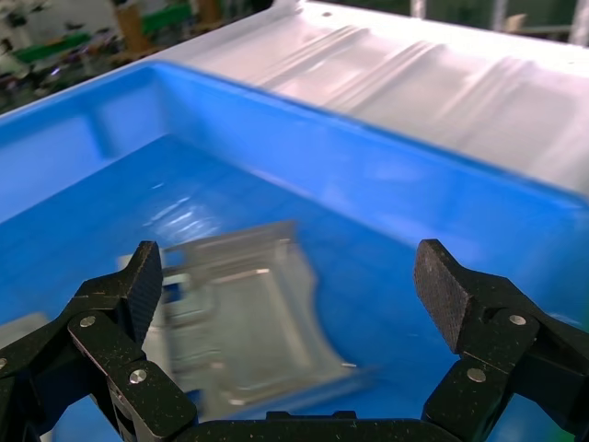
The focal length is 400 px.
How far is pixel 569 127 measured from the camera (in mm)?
395

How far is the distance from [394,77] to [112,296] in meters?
0.469

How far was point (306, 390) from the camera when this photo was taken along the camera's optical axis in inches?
8.54

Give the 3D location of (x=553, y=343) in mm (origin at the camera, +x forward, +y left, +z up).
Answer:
(107, -66, -31)

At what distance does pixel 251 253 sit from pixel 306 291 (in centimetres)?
4.9

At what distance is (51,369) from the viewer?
0.092 m

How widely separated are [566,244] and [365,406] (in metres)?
0.131

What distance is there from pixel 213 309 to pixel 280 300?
1.74 inches

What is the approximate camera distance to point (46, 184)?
1.089 ft

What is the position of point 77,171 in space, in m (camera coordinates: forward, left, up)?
(0.350, 0.199, 0.045)

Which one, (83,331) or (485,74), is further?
(485,74)

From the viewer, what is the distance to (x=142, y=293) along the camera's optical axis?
0.421ft

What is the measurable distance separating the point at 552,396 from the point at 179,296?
213 millimetres

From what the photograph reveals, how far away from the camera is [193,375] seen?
225 millimetres

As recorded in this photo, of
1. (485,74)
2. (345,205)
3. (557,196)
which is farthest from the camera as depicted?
(485,74)

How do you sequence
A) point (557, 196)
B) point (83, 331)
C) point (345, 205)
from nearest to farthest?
1. point (83, 331)
2. point (557, 196)
3. point (345, 205)

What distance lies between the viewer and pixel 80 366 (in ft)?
0.322

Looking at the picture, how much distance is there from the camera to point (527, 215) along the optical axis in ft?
0.756

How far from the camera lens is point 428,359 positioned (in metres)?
0.231

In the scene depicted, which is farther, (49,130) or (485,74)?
(485,74)

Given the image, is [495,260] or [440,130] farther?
[440,130]

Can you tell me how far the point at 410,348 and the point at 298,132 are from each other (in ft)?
0.556

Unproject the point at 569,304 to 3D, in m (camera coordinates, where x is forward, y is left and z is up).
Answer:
(0.197, -0.127, -0.039)
